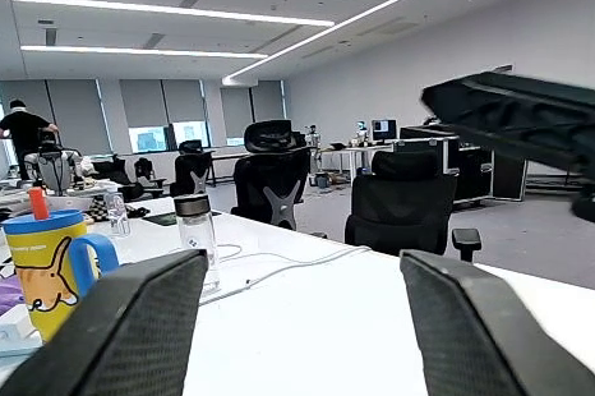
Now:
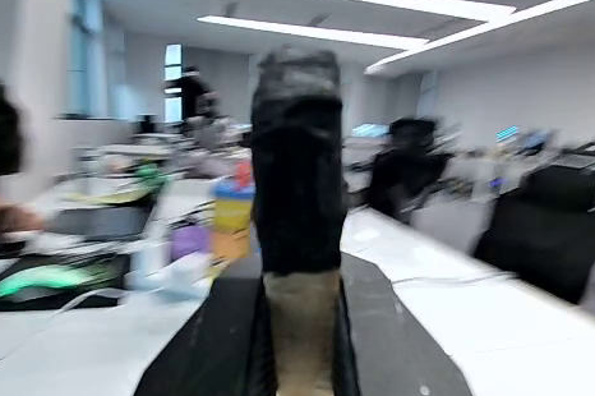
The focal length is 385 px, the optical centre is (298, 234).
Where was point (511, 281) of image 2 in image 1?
[365, 253]
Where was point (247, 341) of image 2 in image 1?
on the gripper
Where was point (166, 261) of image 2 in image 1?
out of view
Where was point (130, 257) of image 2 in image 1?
out of view
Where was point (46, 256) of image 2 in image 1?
out of view
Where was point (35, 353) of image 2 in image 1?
out of view
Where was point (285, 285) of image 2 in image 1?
moved
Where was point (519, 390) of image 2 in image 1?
[370, 346]
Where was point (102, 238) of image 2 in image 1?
out of view
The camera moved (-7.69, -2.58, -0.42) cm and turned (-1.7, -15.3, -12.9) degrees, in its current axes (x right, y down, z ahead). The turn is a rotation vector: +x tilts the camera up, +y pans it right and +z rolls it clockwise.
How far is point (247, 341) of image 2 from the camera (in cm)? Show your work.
In image 1: it moves with the camera, so can't triangulate
Estimated depth ≈ 6.2 cm
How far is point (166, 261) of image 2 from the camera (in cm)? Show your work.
In image 1: out of view, so can't triangulate
Estimated depth ≈ 67.7 cm
